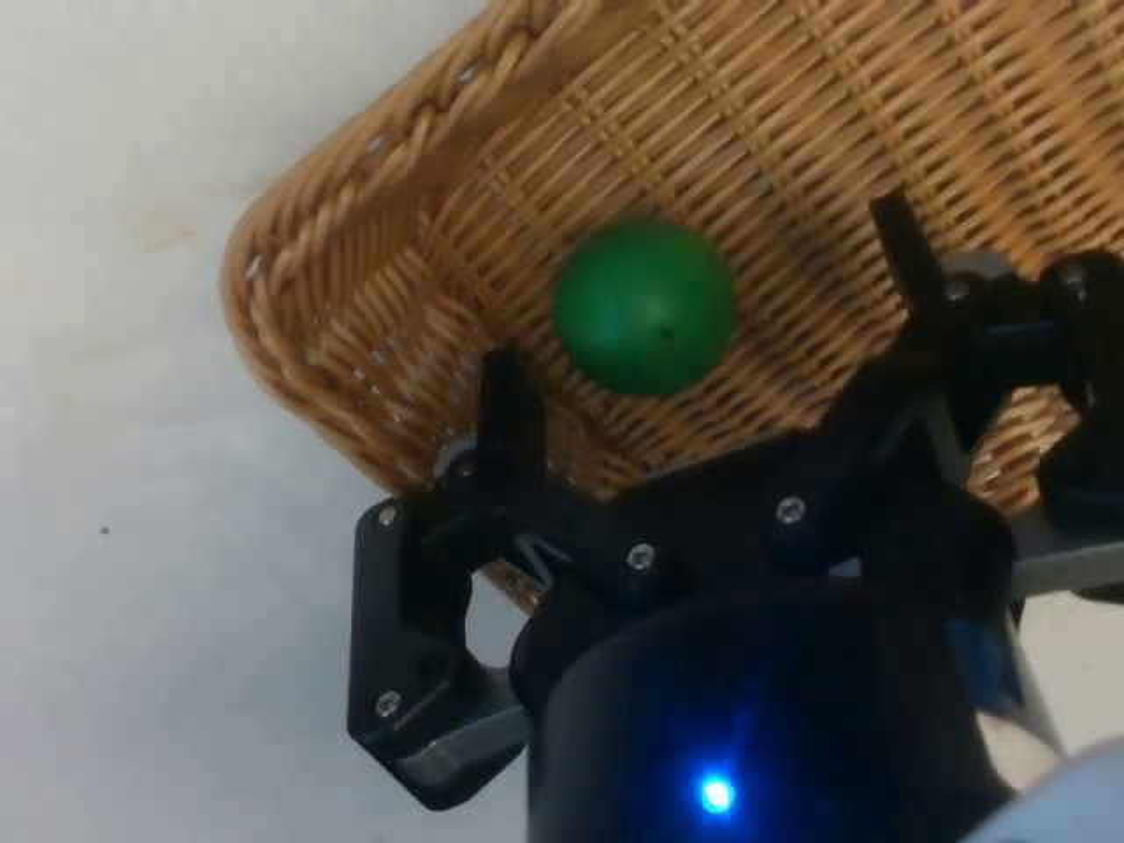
Given that the ball won't move, must the basket at x=318, y=317 go left or right to reach it?
Answer: right
Would the ball be too wide for fingers opened to 2.4 inches? Answer yes or no.
Answer: no
